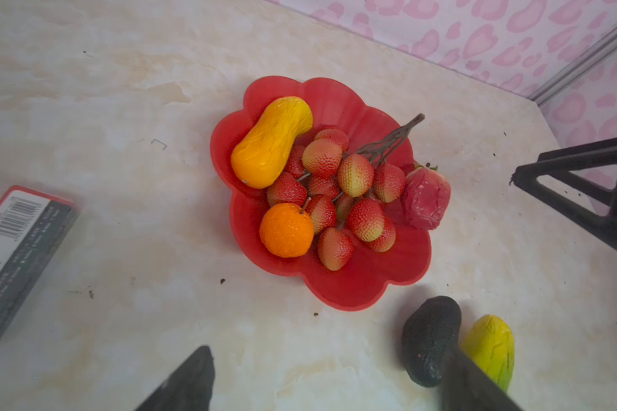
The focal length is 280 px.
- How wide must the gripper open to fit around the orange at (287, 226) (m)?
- 0.047 m
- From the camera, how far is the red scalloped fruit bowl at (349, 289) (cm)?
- 26.0 cm
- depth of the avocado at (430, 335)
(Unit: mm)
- 263 mm
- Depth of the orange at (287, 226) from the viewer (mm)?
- 242 mm
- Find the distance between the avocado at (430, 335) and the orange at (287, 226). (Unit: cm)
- 16.3 cm
